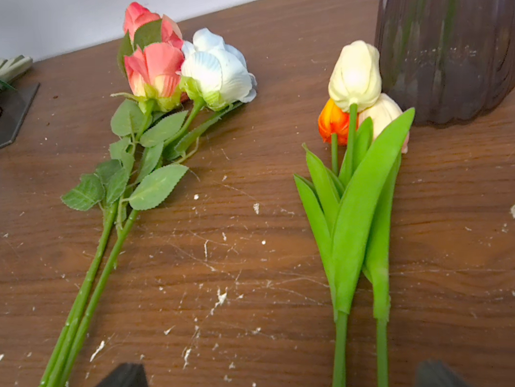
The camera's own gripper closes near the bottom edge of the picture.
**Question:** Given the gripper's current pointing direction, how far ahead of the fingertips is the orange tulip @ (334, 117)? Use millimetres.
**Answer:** 188mm

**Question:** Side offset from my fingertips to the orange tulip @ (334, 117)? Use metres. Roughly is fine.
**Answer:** 0.05m right

